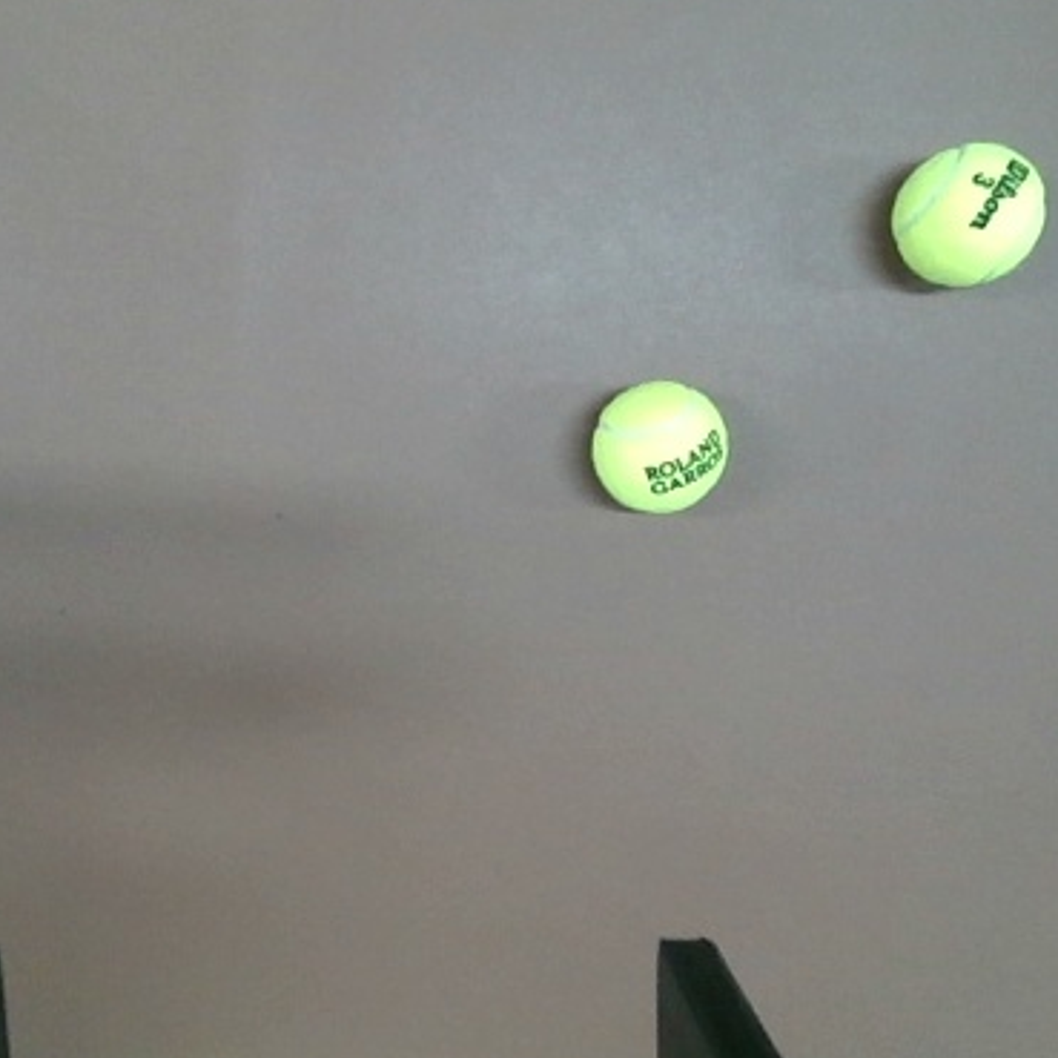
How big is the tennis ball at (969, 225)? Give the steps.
True size ≈ 6.7 cm
Edge pixels: (969, 144), (969, 285)
Apparent size = 285 - 144 = 141 px
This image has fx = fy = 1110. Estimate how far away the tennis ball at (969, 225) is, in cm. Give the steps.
Distance = focal length * true size / apparent size = 1110 * 6.7 / 141 = 52.7 cm
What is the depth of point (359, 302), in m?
0.603
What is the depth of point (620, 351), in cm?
60.4
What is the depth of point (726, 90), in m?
0.579
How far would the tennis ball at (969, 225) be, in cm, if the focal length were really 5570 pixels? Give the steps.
Distance = focal length * true size / apparent size = 5570 * 6.7 / 141 = 264.7 cm
